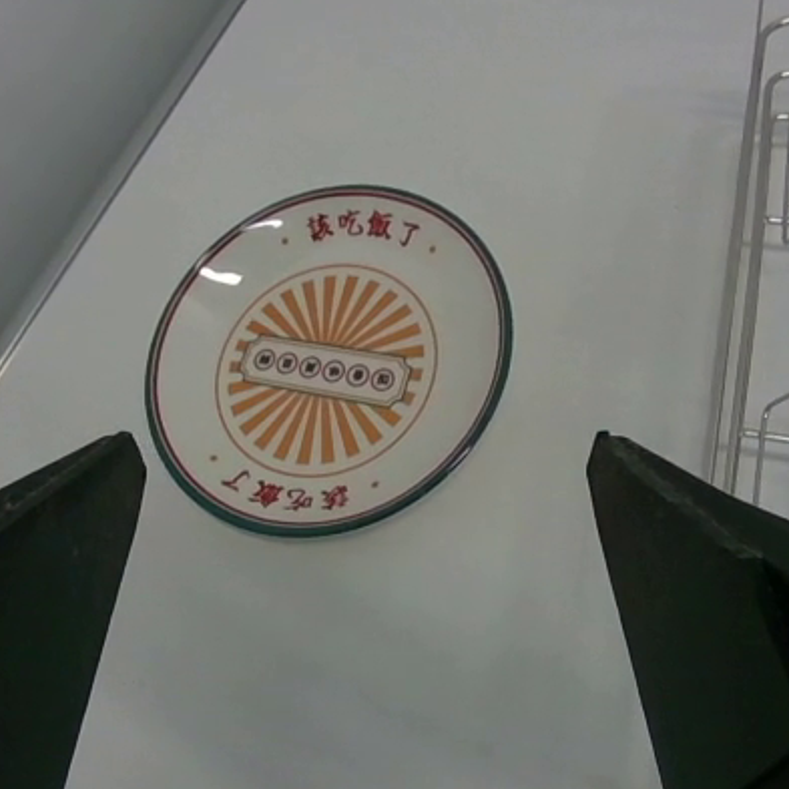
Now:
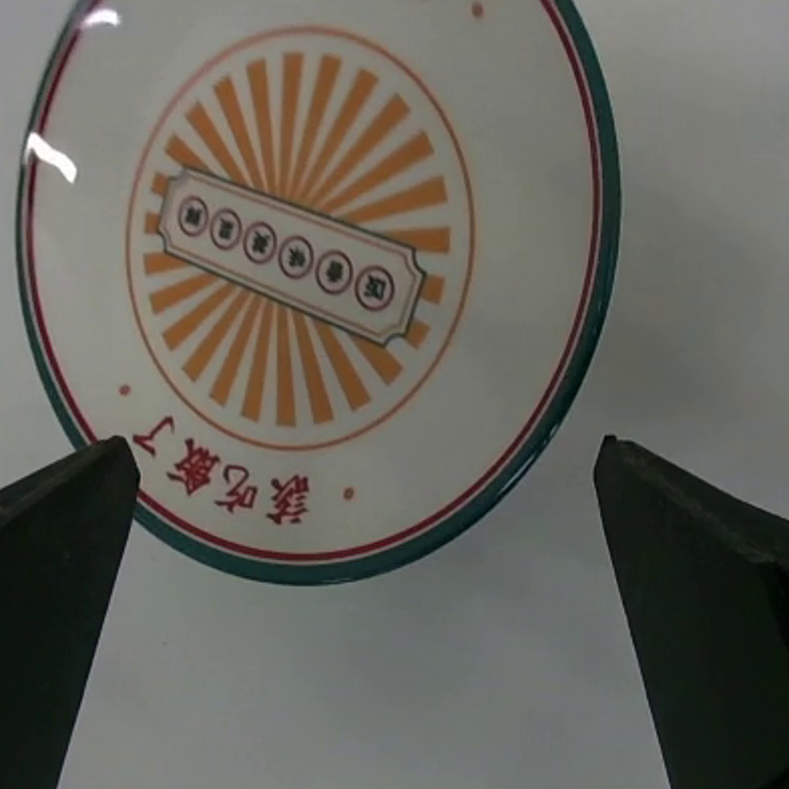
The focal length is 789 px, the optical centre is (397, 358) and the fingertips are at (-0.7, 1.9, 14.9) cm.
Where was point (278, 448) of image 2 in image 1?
[323, 475]
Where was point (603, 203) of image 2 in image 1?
[504, 325]
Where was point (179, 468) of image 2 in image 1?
[256, 495]
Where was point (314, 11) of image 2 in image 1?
[343, 256]
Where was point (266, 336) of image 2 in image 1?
[313, 416]
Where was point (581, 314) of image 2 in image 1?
[497, 369]
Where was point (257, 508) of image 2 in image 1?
[314, 506]
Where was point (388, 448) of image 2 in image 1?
[395, 459]
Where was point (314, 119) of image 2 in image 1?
[343, 304]
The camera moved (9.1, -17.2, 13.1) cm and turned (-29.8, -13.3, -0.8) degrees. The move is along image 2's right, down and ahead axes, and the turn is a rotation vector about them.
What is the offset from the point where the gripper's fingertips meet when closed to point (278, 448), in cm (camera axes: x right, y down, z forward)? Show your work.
Match in image 1: (323, 475)
Lens distortion: small
With the camera's turn undone = (323, 475) rotated by (29.8, 13.3, 0.8) degrees = (514, 47)
Disparity in y = 47 - 448 = -401 px
Pixels from centre = 47 - 358 = -311 px
Depth = (focal length * move down - pixels from centre * move ahead) / disparity = (789 * (-17.2) - (-311) * 13.1) / (-401) = (-13570.8 - (-4074.1)) / (-401) = -9496.7 / (-401) = 23.7 cm
Right of the camera = (x - centre x) * depth / focal length = (278 - 397) * 23.7 / 789 = -3.6 cm
Down from the camera = (y - centre y) * depth / focal length = (448 - 358) * 23.7 / 789 = 2.7 cm
From the fingertips = (right, down, depth) - fingertips = (-3.6, 2.7, 23.7) - (-0.7, 1.9, 14.9) = (-2.9, 0.8, 8.8) cm
Is that point where the fingertips would close? no
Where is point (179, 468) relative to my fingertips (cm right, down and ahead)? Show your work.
Match in image 1: (256, 495)
Lens distortion: small
With the camera's turn undone = (256, 495) rotated by (29.8, 13.3, 0.8) degrees = (444, 70)
Disparity in y = 70 - 468 = -398 px
Pixels from centre = 70 - 358 = -288 px
Depth = (focal length * move down - pixels from centre * move ahead) / disparity = (789 * (-17.2) - (-288) * 13.1) / (-398) = (-13570.8 - (-3772.8)) / (-398) = -9798 / (-398) = 24.6 cm
Right of the camera = (x - centre x) * depth / focal length = (179 - 397) * 24.6 / 789 = -6.8 cm
Down from the camera = (y - centre y) * depth / focal length = (468 - 358) * 24.6 / 789 = 3.4 cm
From the fingertips = (right, down, depth) - fingertips = (-6.8, 3.4, 24.6) - (-0.7, 1.9, 14.9) = (-6.1, 1.5, 9.7) cm
Is that point where the fingertips would close? no
